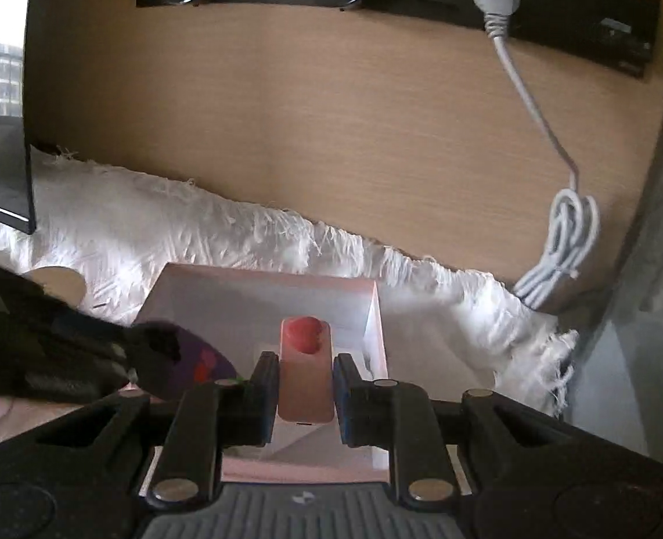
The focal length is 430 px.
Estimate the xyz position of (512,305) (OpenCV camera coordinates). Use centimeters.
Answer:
(16.3, 3.3, 36.4)

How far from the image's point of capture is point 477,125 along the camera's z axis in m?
0.335

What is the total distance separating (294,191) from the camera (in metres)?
0.427

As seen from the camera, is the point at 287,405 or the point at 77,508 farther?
the point at 287,405

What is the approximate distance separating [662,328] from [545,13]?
0.257m

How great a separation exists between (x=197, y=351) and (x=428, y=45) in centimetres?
29.1

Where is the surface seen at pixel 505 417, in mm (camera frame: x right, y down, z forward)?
(37, 31, 83)

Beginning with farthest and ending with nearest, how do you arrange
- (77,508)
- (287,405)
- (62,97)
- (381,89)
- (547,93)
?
(62,97) > (381,89) > (547,93) > (287,405) > (77,508)

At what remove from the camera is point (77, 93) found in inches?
17.42

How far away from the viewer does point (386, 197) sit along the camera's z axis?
39.8 centimetres

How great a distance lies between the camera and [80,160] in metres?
0.491

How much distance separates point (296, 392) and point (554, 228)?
0.293 m

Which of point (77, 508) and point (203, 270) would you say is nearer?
point (77, 508)

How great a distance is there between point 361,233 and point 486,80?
19.0 centimetres

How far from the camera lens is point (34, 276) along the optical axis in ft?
0.935

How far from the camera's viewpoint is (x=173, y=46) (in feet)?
1.249

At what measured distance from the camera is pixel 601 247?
340 millimetres
